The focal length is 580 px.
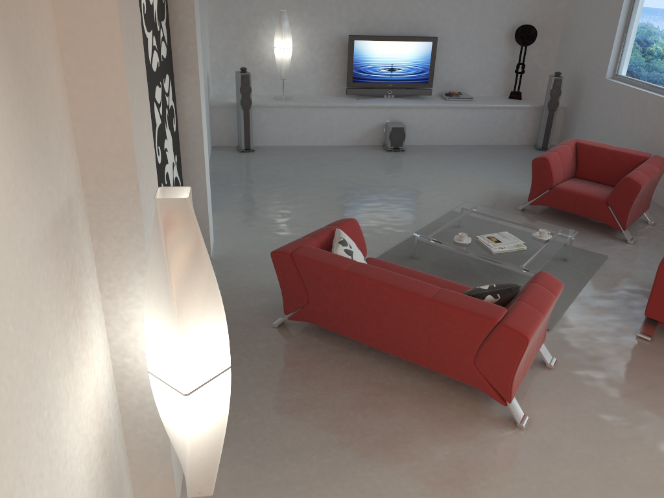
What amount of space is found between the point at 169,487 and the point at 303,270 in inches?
62.6

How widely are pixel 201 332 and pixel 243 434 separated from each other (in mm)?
1517

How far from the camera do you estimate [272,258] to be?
397 cm

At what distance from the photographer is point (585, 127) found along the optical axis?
8536 millimetres

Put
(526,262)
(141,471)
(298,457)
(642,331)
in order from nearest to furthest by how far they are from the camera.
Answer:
(141,471) → (298,457) → (642,331) → (526,262)

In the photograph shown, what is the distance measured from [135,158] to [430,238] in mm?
3528

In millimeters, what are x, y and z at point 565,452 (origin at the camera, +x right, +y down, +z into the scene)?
(1349, 1173, 3319)

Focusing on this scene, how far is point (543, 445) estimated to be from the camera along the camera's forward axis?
11.0 ft

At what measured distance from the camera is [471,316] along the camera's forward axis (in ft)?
10.7

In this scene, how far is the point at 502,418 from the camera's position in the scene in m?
3.55

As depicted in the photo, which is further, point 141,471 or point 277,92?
point 277,92

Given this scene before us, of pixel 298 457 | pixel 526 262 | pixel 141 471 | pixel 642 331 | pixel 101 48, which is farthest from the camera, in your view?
pixel 526 262

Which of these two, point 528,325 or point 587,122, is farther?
point 587,122

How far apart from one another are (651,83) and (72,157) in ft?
24.4

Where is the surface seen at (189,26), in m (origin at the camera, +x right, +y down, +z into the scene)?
(-1.11, -1.73, 4.47)

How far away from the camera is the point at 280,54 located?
27.5 feet

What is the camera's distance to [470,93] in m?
9.39

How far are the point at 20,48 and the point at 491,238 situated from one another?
4283mm

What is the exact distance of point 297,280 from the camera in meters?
3.97

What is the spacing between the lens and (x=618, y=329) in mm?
4500

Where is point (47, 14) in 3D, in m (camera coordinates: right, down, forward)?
(-0.88, -0.73, 1.79)

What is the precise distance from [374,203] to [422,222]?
0.70 meters
